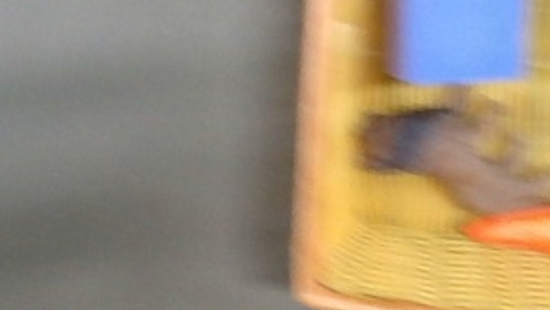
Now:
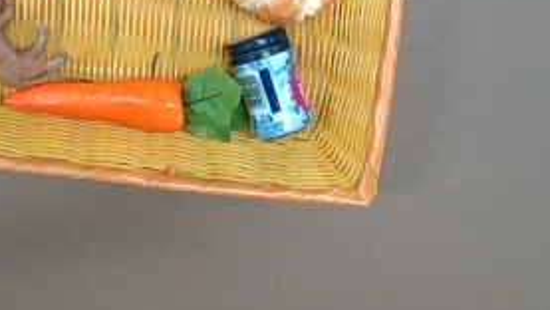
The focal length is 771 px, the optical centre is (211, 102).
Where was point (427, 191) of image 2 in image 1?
out of view
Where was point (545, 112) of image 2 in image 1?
out of view
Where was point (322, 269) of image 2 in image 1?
out of view
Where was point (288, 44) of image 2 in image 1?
out of view
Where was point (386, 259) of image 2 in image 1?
out of view
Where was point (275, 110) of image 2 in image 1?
out of view
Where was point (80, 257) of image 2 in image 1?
out of view
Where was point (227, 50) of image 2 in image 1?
out of view
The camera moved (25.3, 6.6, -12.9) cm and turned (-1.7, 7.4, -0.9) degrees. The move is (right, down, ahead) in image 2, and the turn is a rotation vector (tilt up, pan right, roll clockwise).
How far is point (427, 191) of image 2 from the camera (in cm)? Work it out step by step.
Same point in image 1: out of view, so can't triangulate
Depth by eye ≈ 63.0 cm
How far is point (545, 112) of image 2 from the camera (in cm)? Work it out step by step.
Same point in image 1: out of view, so can't triangulate
Depth by eye ≈ 62.3 cm
